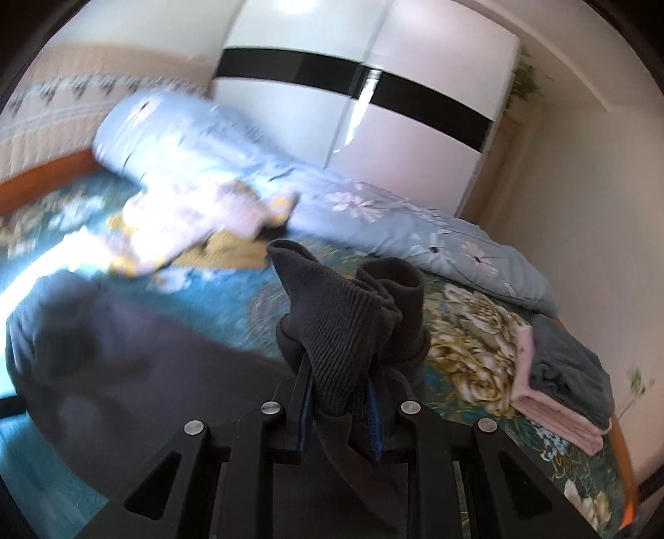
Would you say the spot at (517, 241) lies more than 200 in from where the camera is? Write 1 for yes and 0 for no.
0

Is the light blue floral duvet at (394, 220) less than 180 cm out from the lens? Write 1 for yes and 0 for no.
1

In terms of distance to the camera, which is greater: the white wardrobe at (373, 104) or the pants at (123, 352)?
The white wardrobe.

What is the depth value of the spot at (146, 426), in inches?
6.1 in.

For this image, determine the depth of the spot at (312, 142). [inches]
56.9 in.

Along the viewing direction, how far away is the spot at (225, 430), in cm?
6.7 cm.

